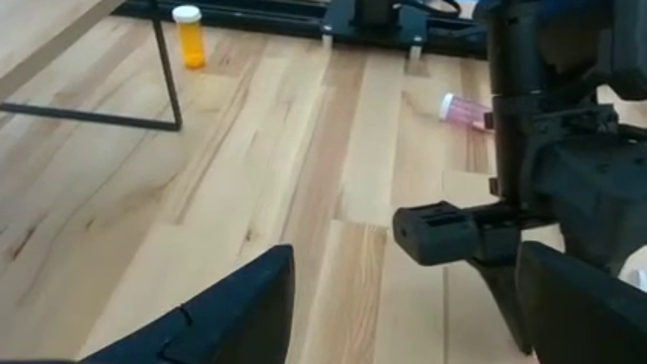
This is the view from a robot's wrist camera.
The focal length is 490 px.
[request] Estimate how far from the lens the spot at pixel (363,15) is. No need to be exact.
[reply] ~589 mm
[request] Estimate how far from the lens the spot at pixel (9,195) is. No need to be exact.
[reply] ~400 mm
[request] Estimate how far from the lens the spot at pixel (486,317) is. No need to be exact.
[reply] ~326 mm
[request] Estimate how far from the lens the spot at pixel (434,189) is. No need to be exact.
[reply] ~418 mm
